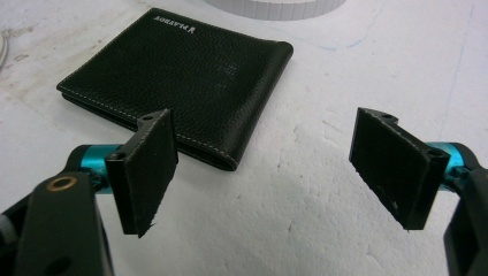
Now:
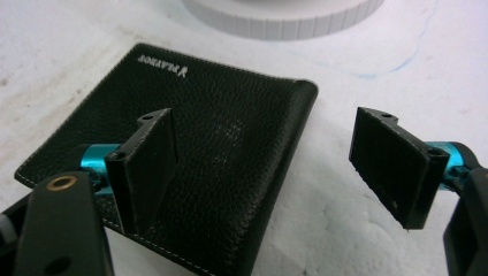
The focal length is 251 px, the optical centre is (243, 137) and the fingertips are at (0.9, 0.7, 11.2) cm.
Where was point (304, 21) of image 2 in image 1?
[285, 5]
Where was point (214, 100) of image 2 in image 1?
[216, 50]
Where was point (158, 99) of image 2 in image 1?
[172, 46]
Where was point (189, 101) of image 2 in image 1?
[196, 49]
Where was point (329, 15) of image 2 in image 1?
[304, 2]
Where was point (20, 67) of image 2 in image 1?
[44, 19]
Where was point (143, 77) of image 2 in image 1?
[158, 31]
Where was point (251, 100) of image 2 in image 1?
[244, 51]
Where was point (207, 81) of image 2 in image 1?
[211, 37]
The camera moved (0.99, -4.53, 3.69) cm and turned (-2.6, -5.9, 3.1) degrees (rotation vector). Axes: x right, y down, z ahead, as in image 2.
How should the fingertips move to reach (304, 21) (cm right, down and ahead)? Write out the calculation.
Match in image 1: (285, 5)
Lens distortion: small
With the camera's turn undone = (285, 5) rotated by (2.6, 5.9, -3.1) degrees = (306, -16)
Parallax in y = -16 - 21 = -37 px
Pixels from centre = -16 - 137 = -153 px
Depth = (focal length * move down - pixels from centre * move ahead) / parallax = (251 * (-4.53) - (-153) * 3.69) / (-37) = (-1137.03 - (-564.57)) / (-37) = -572.46 / (-37) = 15.5 cm
Right of the camera = (x - centre x) * depth / focal length = (304 - 243) * 15.5 / 251 = 3.8 cm
Down from the camera = (y - centre y) * depth / focal length = (21 - 137) * 15.5 / 251 = -7.2 cm
From the fingertips = (right, down, depth) - fingertips = (3.8, -7.2, 15.5) - (0.9, 0.7, 11.2) = (2.9, -7.9, 4.3) cm
Is that point where the fingertips would close? no
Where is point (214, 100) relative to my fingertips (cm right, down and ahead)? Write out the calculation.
Match in image 1: (216, 50)
Lens distortion: small
With the camera's turn undone = (216, 50) rotated by (2.6, 5.9, -3.1) degrees = (237, 39)
Parallax in y = 39 - 100 = -61 px
Pixels from centre = 39 - 137 = -98 px
Depth = (focal length * move down - pixels from centre * move ahead) / parallax = (251 * (-4.53) - (-98) * 3.69) / (-61) = (-1137.03 - (-361.62)) / (-61) = -775.41 / (-61) = 12.7 cm
Right of the camera = (x - centre x) * depth / focal length = (214 - 243) * 12.7 / 251 = -1.5 cm
Down from the camera = (y - centre y) * depth / focal length = (100 - 137) * 12.7 / 251 = -1.9 cm
From the fingertips = (right, down, depth) - fingertips = (-1.5, -1.9, 12.7) - (0.9, 0.7, 11.2) = (-2.4, -2.6, 1.5) cm
Is that point where the fingertips would close? no
